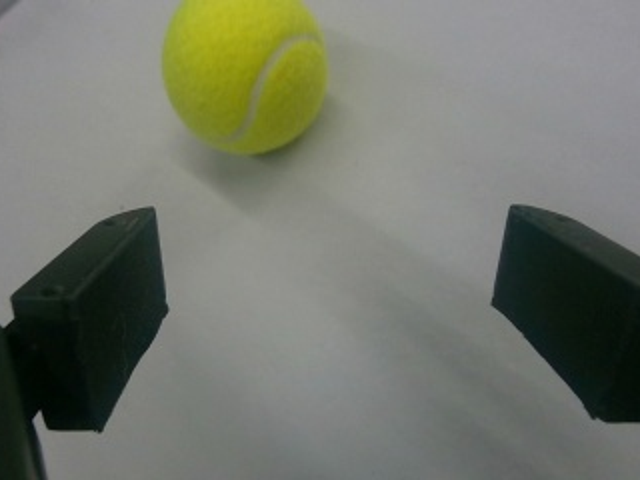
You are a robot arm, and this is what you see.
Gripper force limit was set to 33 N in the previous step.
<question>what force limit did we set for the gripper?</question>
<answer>33 N</answer>
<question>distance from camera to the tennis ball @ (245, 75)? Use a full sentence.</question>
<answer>The distance between the lens and the tennis ball @ (245, 75) is 14.6 centimeters.</answer>
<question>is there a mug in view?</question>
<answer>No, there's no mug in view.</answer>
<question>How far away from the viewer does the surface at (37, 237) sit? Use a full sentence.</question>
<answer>In camera coordinates, the surface at (37, 237) has a depth of 20.7 centimeters.</answer>
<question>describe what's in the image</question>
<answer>A yellow-green tennis ball sits on a plain light grey surface, with two dark gripper fingers at the left and right edges.</answer>
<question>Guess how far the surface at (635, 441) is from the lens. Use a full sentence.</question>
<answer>The z-distance from the camera to the surface at (635, 441) is 12.3 centimeters.</answer>
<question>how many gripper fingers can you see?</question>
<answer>two</answer>
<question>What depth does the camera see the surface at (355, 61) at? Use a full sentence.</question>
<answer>The camera depth at the surface at (355, 61) is 20.7 centimeters.</answer>
